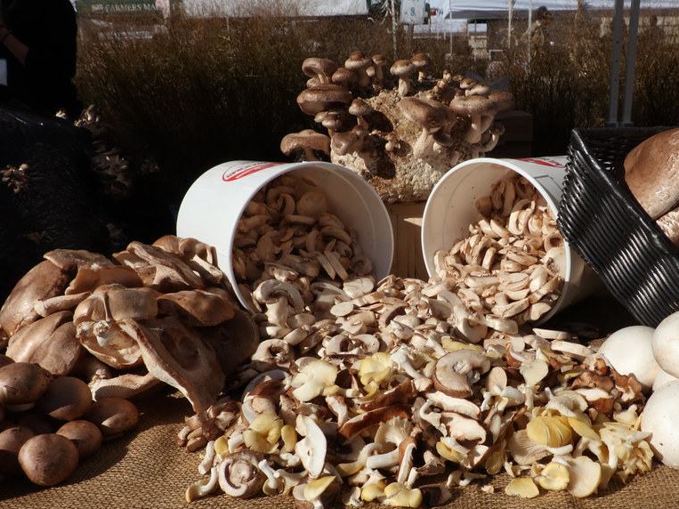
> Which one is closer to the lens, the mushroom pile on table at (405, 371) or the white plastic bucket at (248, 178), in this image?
the mushroom pile on table
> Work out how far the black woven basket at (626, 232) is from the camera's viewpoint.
about 29.6 inches
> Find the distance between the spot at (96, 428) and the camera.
about 26.3 inches
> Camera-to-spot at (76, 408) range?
about 26.3 inches
